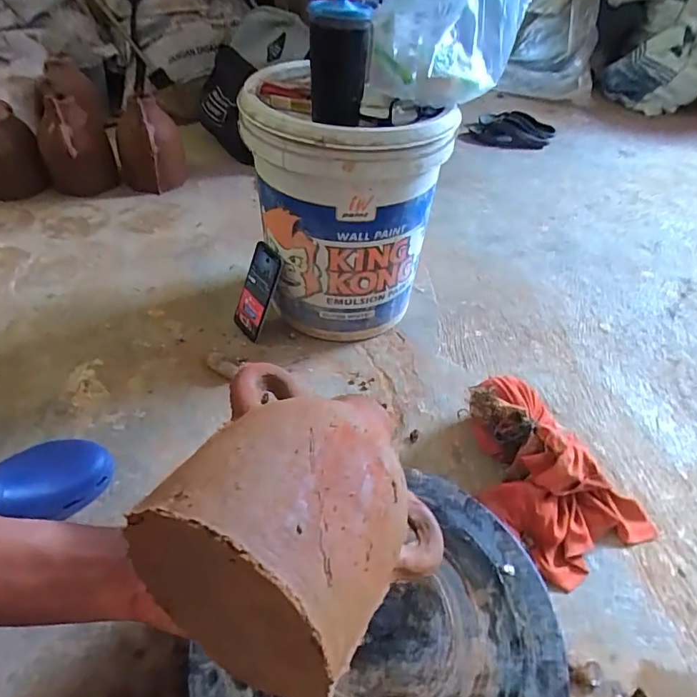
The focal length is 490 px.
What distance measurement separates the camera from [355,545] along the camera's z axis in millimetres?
280

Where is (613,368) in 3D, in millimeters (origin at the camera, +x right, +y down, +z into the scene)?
(468, 34, 851)

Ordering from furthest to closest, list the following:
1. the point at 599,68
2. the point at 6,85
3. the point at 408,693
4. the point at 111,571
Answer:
the point at 599,68
the point at 6,85
the point at 408,693
the point at 111,571

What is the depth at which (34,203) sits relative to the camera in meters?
1.13

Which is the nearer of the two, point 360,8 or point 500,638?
point 500,638

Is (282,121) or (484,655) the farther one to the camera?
(282,121)

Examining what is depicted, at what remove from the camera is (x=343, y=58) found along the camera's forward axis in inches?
24.44

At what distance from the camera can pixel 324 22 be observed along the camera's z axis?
565 mm

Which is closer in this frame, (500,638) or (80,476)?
(500,638)

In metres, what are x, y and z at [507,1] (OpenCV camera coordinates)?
(0.202, -0.441, 0.608)

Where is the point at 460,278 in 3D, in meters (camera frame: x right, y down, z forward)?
(0.240, -0.149, 1.032)

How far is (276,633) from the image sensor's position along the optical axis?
26.5cm

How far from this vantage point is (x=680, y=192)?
4.321 feet

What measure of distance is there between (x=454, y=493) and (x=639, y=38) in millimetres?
1928

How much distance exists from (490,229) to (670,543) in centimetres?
74.5

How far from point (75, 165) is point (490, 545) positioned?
117.7 centimetres

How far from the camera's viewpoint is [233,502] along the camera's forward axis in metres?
0.27

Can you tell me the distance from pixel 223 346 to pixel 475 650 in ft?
1.94

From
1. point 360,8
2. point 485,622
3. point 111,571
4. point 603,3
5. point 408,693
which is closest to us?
point 111,571

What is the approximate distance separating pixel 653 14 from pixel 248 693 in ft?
7.29

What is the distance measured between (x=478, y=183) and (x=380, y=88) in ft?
2.29

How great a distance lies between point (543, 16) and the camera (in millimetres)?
1747

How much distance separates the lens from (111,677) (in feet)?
1.66
